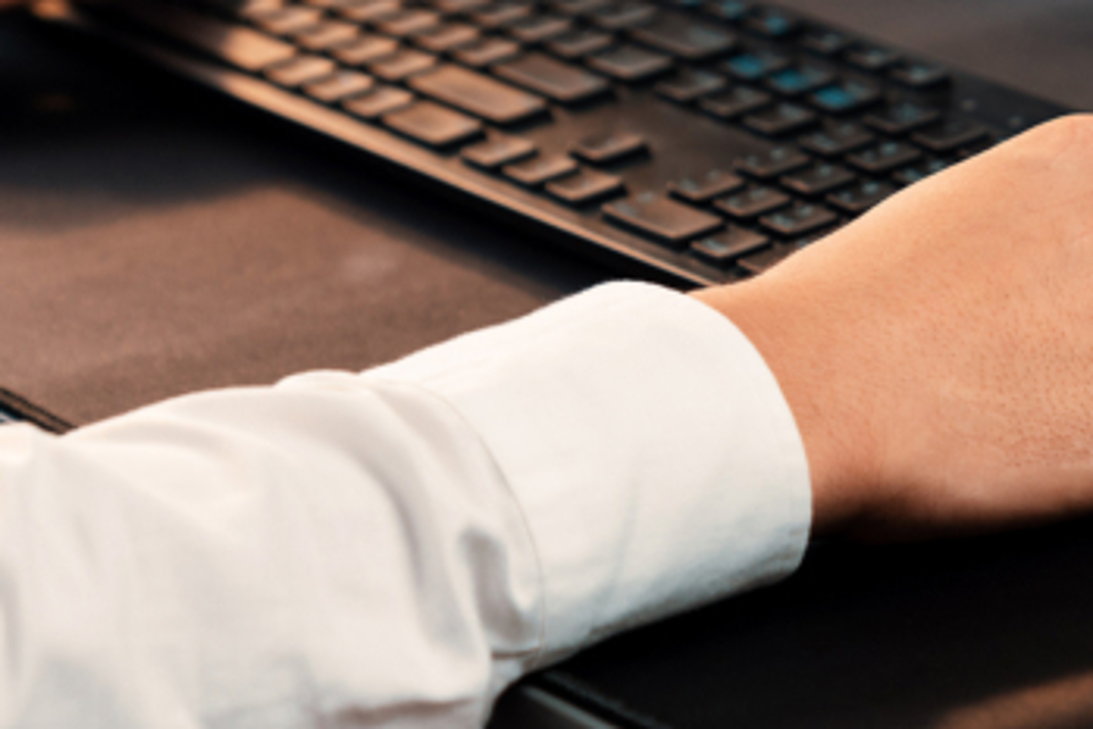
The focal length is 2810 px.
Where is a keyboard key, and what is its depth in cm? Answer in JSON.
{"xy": [202, 32], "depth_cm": 93.4}
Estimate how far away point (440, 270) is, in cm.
80.8
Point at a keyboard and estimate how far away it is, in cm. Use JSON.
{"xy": [546, 64], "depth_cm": 87.7}
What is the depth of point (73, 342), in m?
0.779
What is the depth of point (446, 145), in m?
0.841
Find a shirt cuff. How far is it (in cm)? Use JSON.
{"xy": [631, 452], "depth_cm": 69.0}
